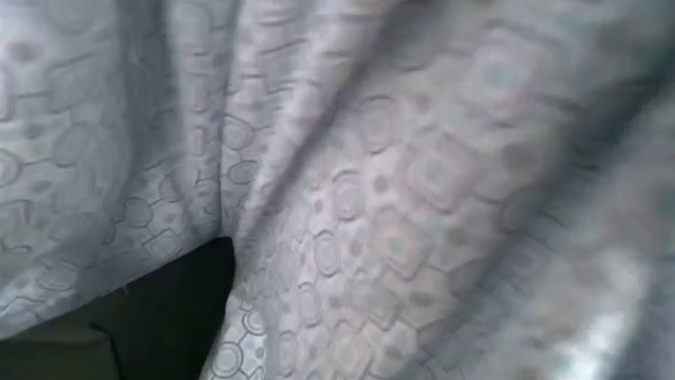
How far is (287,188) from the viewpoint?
0.081 m

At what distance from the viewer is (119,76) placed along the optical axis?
0.071 meters

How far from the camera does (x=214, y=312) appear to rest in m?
0.091

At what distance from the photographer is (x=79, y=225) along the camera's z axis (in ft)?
0.253

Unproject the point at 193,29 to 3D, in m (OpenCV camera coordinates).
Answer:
(-0.028, -0.031, 0.071)

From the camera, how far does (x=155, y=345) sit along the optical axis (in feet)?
0.225

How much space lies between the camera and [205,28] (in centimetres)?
7.1

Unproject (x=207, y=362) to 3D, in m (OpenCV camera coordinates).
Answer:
(-0.031, 0.040, 0.088)

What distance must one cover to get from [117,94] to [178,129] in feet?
0.044

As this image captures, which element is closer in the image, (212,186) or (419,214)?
(419,214)

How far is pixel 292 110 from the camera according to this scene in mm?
74

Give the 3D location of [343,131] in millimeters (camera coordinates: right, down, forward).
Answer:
(1, -11, 71)

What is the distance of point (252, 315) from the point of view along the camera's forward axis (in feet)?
0.296

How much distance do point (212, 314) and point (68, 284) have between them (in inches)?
1.25

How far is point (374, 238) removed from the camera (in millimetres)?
69

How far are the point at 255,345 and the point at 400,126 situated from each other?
61 mm

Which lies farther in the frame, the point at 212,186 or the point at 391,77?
the point at 212,186

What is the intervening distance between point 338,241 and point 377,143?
0.021 m

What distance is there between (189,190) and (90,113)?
2.6 cm

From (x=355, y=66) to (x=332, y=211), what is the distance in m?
0.028
